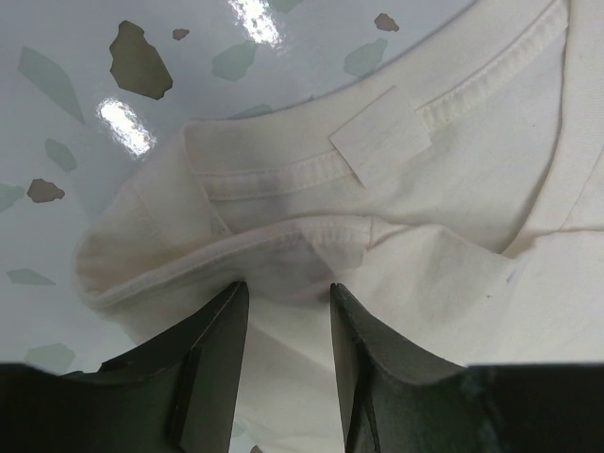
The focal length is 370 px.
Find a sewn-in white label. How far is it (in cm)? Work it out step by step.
Pixel: (387, 134)
Edge pixels: (349, 163), (416, 113)
Span in pixels = √((416 - 349)² + (163 - 113)²) = 84 px
Real span ≈ 3.1 cm
Depth = focal length · real span / span in pixels = 370 · 3.1 / 84 = 13.7 cm
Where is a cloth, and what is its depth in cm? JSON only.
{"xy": [473, 249], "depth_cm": 16.4}
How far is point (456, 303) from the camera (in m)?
0.171
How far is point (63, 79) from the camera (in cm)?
11.4
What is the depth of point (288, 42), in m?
0.122
